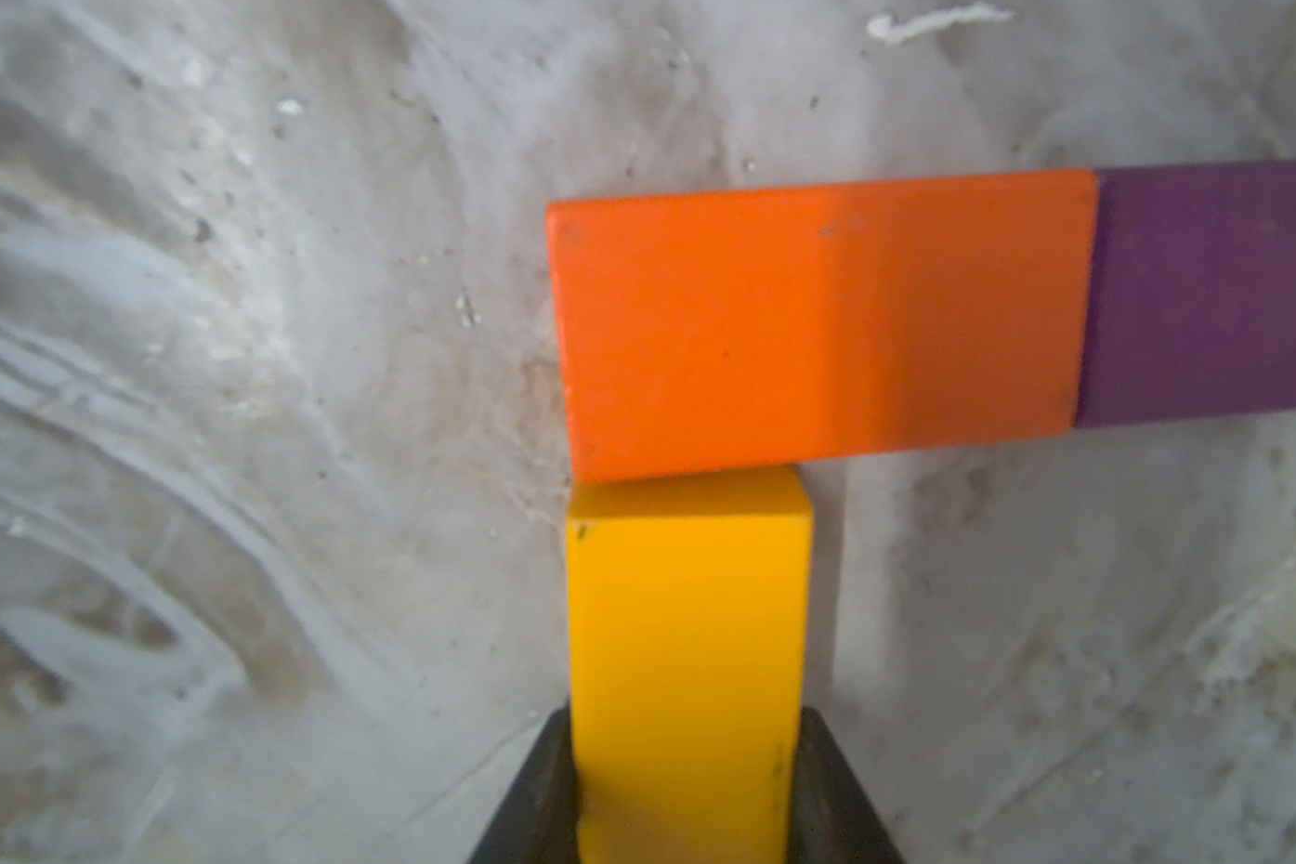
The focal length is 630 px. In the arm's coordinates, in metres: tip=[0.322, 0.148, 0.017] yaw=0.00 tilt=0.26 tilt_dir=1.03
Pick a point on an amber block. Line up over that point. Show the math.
Amber block: at (686, 623)
Going straight down, the gripper lands at: (689, 742)
Error right in the picture ≈ -0.002 m
Error up in the picture ≈ 0.027 m
Picture right, in the arm's axes = (cos(yaw), sin(yaw)) = (cos(0.00), sin(0.00)) = (1.000, 0.000)
Picture up, in the arm's axes = (-sin(yaw), cos(yaw)) = (0.000, 1.000)
Move = error right · picture right + error up · picture up = -0.002 · (1.000, 0.000) + 0.027 · (0.000, 1.000) = (-0.002, 0.027) m
New position = tip + move = (0.322, 0.148) + (-0.002, 0.027) = (0.320, 0.175) m
Length of the move = √((-0.002)² + 0.027²) = 0.027 m
Lined up before moving (within 0.02 m)? 0.027 ≥ 0.02, so no
